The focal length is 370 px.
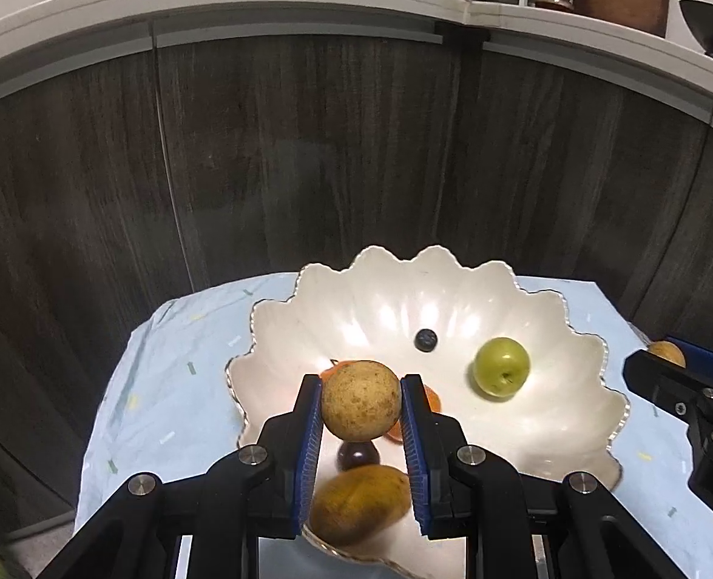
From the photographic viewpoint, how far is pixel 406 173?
564mm

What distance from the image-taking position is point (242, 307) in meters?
0.370

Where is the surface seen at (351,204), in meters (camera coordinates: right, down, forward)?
(-0.007, -0.123, 0.529)

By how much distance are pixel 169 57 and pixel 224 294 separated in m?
0.258

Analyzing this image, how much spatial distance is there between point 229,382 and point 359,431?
0.138 meters

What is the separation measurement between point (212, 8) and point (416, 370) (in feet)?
1.296

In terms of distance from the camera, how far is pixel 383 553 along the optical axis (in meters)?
0.162

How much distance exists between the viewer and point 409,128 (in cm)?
51.5

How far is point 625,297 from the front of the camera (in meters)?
0.417

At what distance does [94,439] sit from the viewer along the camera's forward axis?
22.9 centimetres

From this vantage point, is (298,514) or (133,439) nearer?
(298,514)

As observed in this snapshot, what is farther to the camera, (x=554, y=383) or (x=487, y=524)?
(x=554, y=383)

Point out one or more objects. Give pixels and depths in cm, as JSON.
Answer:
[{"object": "white scalloped bowl", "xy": [560, 425], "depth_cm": 25.0}, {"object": "blueberry", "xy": [426, 340], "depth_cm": 32.7}, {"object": "round brown fruit", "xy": [361, 399], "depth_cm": 10.5}, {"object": "green apple", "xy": [500, 367], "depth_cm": 26.9}, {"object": "yellow-brown mango", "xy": [360, 504], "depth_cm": 16.5}, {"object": "blue cloth", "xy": [172, 401], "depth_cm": 27.2}]

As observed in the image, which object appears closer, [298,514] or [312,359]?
[298,514]

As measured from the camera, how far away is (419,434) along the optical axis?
3.31 inches

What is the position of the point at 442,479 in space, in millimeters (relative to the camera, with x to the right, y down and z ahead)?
(18, 39, 68)

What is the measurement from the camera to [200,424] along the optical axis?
0.854ft

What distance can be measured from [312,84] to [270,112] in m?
0.062
